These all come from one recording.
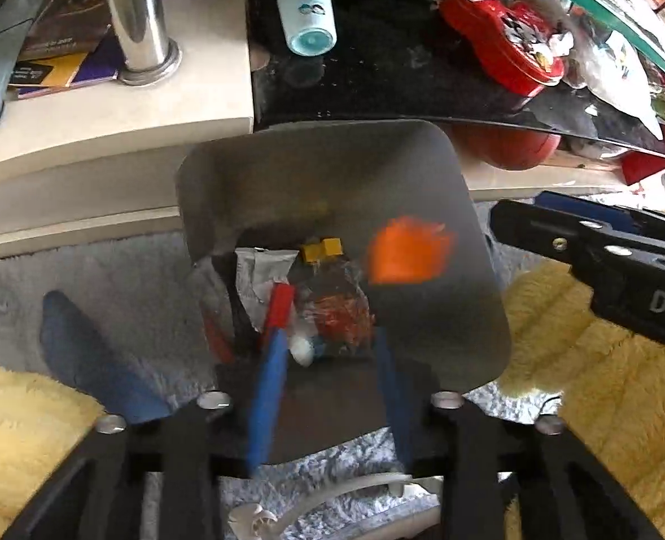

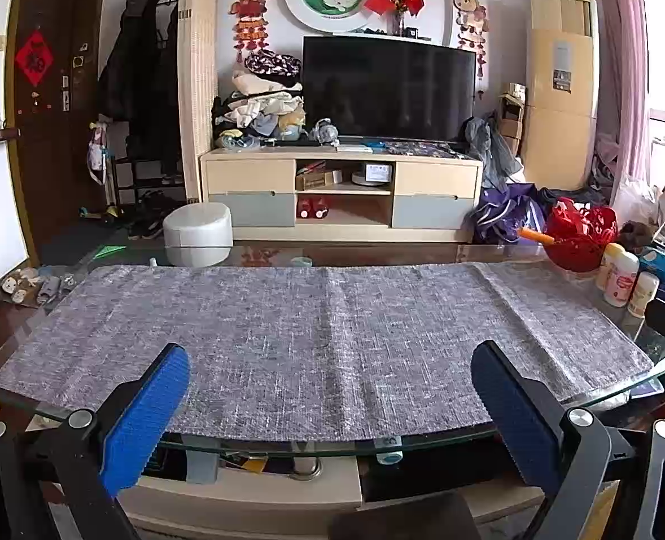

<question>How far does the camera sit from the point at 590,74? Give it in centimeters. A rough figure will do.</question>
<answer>about 139 cm</answer>
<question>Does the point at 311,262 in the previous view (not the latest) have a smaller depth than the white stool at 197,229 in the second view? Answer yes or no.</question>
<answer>yes</answer>
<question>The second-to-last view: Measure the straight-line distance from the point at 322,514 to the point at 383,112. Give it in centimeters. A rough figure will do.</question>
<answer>about 47 cm</answer>
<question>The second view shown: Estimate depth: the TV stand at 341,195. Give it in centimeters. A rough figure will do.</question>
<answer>about 197 cm</answer>
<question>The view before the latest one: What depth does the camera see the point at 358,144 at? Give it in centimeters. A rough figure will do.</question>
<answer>about 24 cm</answer>
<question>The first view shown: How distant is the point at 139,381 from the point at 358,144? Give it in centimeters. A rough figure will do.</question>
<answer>about 35 cm</answer>
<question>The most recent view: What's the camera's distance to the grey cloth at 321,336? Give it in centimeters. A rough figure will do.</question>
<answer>about 49 cm</answer>
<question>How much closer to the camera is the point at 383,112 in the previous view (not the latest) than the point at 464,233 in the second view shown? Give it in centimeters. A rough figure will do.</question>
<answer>160 cm</answer>
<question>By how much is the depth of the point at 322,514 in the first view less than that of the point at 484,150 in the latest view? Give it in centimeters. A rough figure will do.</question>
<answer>143 cm</answer>
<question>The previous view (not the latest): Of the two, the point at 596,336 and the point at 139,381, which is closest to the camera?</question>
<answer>the point at 596,336</answer>
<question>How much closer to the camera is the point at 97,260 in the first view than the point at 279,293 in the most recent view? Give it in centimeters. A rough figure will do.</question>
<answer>23 cm</answer>
